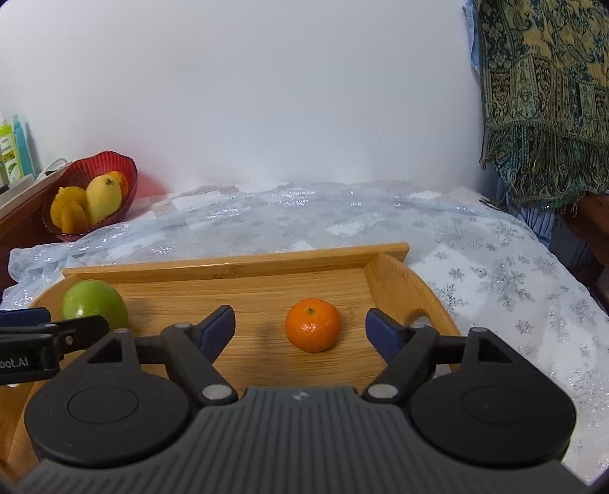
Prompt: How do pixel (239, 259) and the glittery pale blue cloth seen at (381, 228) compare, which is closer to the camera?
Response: It's pixel (239, 259).

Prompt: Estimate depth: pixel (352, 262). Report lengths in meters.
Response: Estimated at 0.25 m.

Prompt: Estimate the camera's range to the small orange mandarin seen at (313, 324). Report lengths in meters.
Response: It's about 0.17 m away.

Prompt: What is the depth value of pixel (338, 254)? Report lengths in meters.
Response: Roughly 0.25 m.

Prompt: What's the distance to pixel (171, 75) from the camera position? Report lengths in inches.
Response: Its depth is about 18 in.

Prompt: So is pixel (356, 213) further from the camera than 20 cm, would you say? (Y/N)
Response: Y

